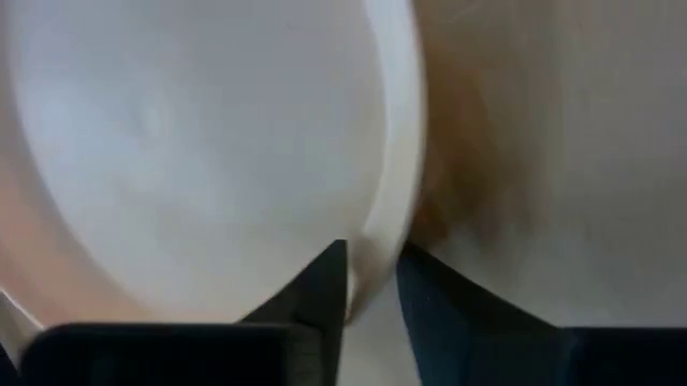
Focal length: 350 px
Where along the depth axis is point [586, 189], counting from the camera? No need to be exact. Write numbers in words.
nine centimetres
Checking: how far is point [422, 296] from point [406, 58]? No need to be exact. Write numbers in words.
six centimetres
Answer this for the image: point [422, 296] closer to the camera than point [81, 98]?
yes
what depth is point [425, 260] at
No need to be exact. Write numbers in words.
nine centimetres
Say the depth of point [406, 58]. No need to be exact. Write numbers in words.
nine centimetres
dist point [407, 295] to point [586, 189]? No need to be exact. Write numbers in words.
five centimetres
